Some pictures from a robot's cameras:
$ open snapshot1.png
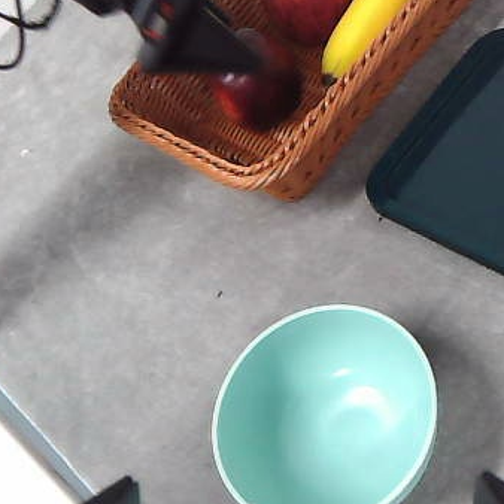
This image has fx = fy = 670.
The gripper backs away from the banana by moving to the left.
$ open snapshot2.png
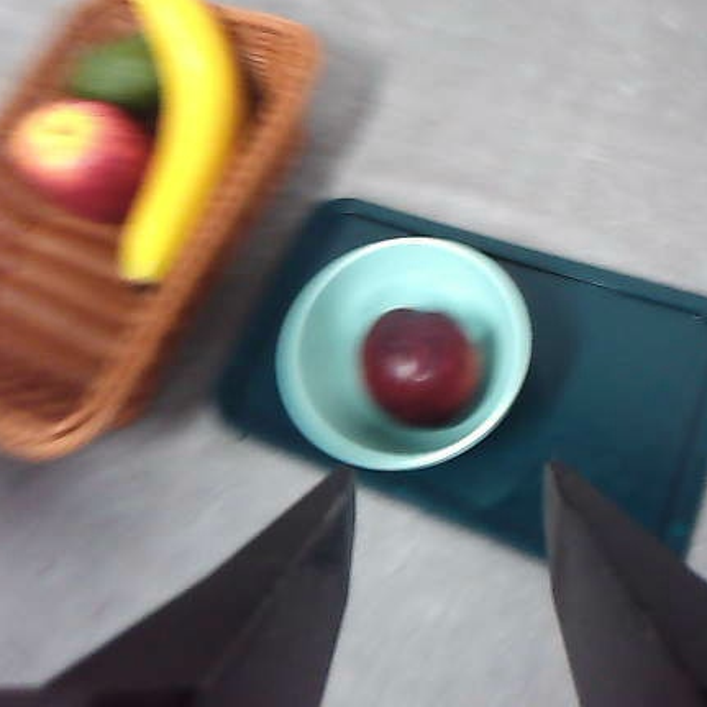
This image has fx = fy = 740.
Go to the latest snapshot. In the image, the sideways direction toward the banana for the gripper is left.
